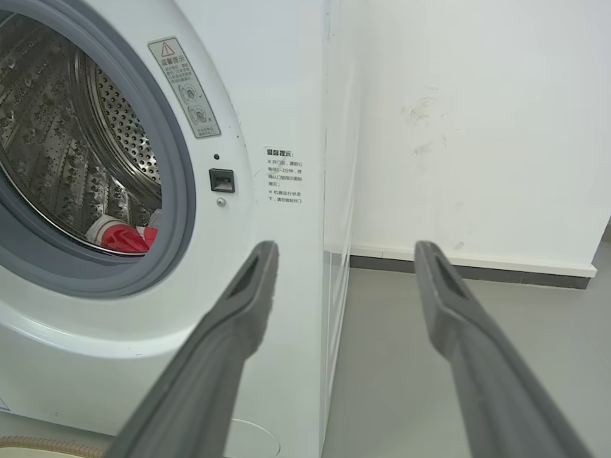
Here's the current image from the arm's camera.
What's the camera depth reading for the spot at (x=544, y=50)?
0.682 m.
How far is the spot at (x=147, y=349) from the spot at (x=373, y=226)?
Approximately 0.665 m.
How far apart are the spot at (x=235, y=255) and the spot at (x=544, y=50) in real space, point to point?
0.773 m
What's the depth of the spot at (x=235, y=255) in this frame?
Roughly 0.373 m.
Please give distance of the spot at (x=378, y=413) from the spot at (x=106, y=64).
About 0.653 m.
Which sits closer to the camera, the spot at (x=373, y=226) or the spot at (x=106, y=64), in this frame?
The spot at (x=106, y=64), by the look of it.
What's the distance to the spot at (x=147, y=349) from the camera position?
It's about 0.455 m away.
